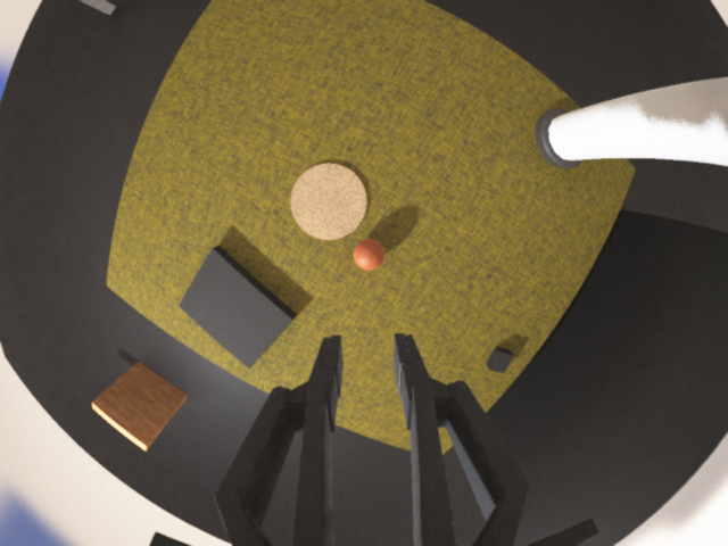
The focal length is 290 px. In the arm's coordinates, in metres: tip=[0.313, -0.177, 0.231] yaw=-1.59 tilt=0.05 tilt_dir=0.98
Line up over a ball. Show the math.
Ball: pixel (369, 254)
Going straight down, the gripper lands at: (371, 259)
Error right in the image ≈ -0.003 m
Error up in the image ≈ 0.007 m
Image right, in the arm's axes = (cos(yaw), sin(yaw)) = (cos(-1.59), sin(-1.59)) = (-0.019, -1.000)
Image up, in the arm's axes = (-sin(yaw), cos(yaw)) = (1.000, -0.019)
Move = error right × image right + error up × image up = -0.003 × (-0.019, -1.000) + 0.007 × (1.000, -0.019) = (0.007, 0.003) m
Goal = tip + move = (0.313, -0.177) + (0.007, 0.003) = (0.320, -0.174) m
Length of the move = √(0.007² + 0.003²) = 0.008 m
Lined up before moving (within 0.02 m)? 0.008 < 0.02, so yes
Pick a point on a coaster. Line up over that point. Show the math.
Coaster: pixel (329, 201)
Going straight down, the gripper lands at: (371, 259)
Error right in the image ≈ -0.053 m
Error up in the image ≈ 0.070 m
Image right, in the arm's axes = (cos(yaw), sin(yaw)) = (cos(-1.59), sin(-1.59)) = (-0.019, -1.000)
Image up, in the arm's axes = (-sin(yaw), cos(yaw)) = (1.000, -0.019)
Move = error right × image right + error up × image up = -0.053 × (-0.019, -1.000) + 0.070 × (1.000, -0.019) = (0.071, 0.052) m
Goal = tip + move = (0.313, -0.177) + (0.071, 0.052) = (0.384, -0.125) m
Length of the move = √(0.071² + 0.052²) = 0.088 m
Lined up before moving (within 0.02 m)? 0.088 ≥ 0.02, so no
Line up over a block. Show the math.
Block: pixel (499, 360)
Going straight down, the gripper lands at: (371, 259)
Error right in the image ≈ 0.198 m
Error up in the image ≈ -0.171 m
Image right, in the arm's axes = (cos(yaw), sin(yaw)) = (cos(-1.59), sin(-1.59)) = (-0.019, -1.000)
Image up, in the arm's axes = (-sin(yaw), cos(yaw)) = (1.000, -0.019)
Move = error right × image right + error up × image up = 0.198 × (-0.019, -1.000) + (-0.171) × (1.000, -0.019) = (-0.175, -0.195) m
Goal = tip + move = (0.313, -0.177) + (-0.175, -0.195) = (0.138, -0.372) m
Length of the move = √((-0.175)² + (-0.195)²) = 0.262 m
Lined up before moving (within 0.02 m)? 0.262 ≥ 0.02, so no
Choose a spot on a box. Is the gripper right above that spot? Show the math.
Box: pixel (236, 307)
Going straight down, the gripper lands at: (371, 259)
Error right in the image ≈ -0.201 m
Error up in the image ≈ -0.070 m
Image right, in the arm's axes = (cos(yaw), sin(yaw)) = (cos(-1.59), sin(-1.59)) = (-0.019, -1.000)
Image up, in the arm's axes = (-sin(yaw), cos(yaw)) = (1.000, -0.019)
Move = error right × image right + error up × image up = -0.201 × (-0.019, -1.000) + (-0.070) × (1.000, -0.019) = (-0.066, 0.202) m
Goal = tip + move = (0.313, -0.177) + (-0.066, 0.202) = (0.247, 0.025) m
Length of the move = √((-0.066)² + 0.202²) = 0.213 m
Lined up (within 0.02 m)? 0.213 ≥ 0.02, so no
